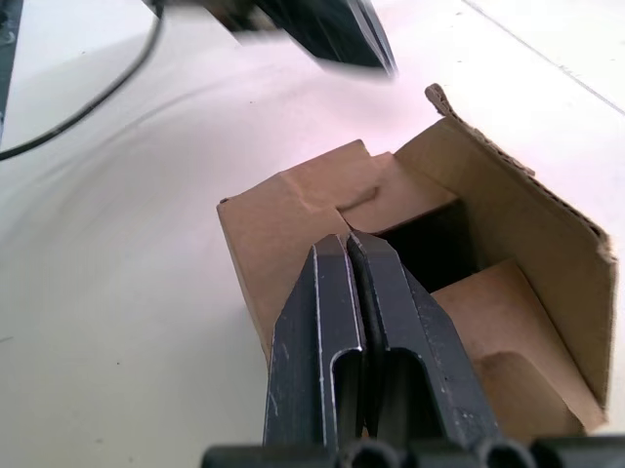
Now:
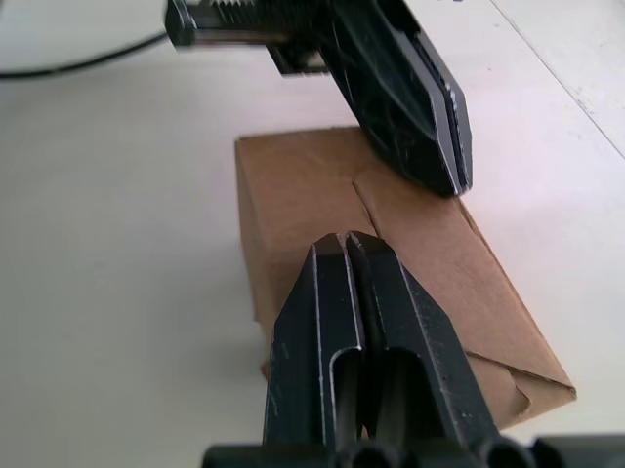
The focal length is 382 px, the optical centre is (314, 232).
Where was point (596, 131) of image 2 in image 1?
[586, 92]
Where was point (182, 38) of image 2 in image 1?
moved
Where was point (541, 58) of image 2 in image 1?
[512, 33]
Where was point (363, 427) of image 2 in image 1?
on the gripper
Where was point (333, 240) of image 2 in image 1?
on the gripper
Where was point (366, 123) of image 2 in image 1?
moved
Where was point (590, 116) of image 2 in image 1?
[576, 79]
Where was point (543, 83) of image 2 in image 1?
[519, 59]
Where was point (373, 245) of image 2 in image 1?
on the gripper
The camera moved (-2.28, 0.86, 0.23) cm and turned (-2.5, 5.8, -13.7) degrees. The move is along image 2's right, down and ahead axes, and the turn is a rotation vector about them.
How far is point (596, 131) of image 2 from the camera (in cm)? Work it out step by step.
Same point in image 1: (586, 92)
Lens distortion: small
Without the rotation = (586, 92) rotated by (2.5, -5.8, 13.7) degrees = (560, 144)
Disparity in x = 560 - 596 = -36 px
Pixels from centre = 560 - 314 = 246 px
Depth = (focal length · move right - pixels from centre · move ahead) / disparity = (382 · (-2.28) - 246 · 0.23) / (-36) = (-870.96 - 56.58) / (-36) = -927.54 / (-36) = 25.8 cm
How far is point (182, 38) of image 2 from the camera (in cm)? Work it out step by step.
Same point in image 1: it moved, so can't triangulate
Depth by eye ≈ 11.3 cm
